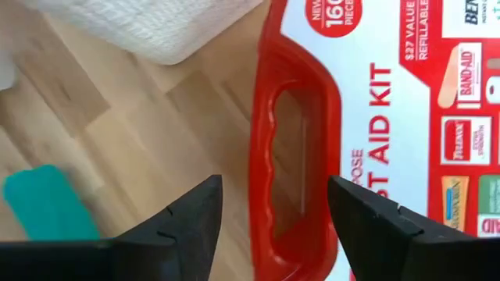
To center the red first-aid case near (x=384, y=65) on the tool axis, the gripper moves 2.2 inches right and 1.8 inches up.
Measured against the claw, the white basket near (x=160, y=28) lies left.
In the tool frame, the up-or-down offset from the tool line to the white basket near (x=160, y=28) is 2.5 inches up.
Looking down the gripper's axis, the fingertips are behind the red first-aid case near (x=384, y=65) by 1.6 inches.
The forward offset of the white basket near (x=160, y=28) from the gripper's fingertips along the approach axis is 2.5 inches.
